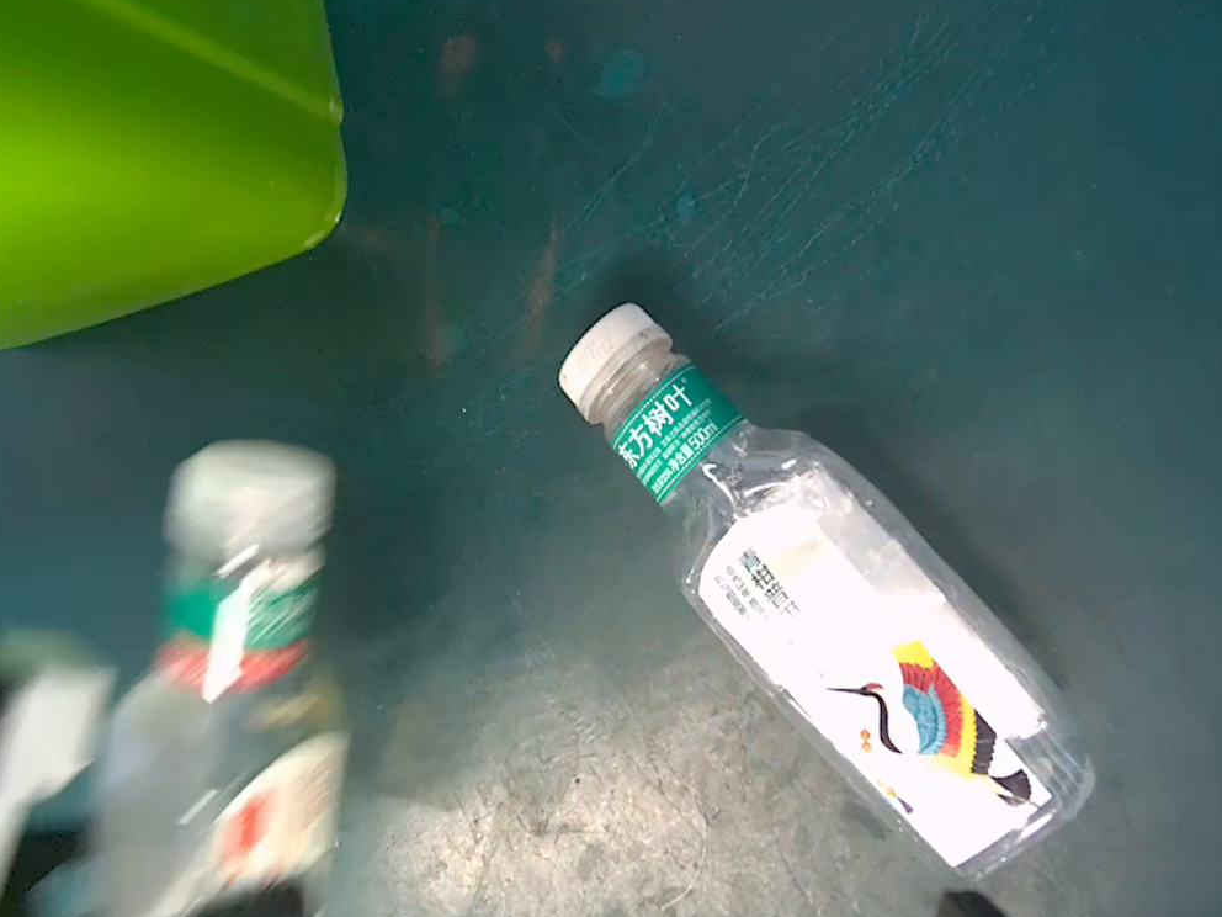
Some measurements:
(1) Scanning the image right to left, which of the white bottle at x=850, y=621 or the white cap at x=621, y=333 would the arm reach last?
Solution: the white cap
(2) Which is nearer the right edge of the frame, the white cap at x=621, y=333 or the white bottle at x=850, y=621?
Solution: the white bottle
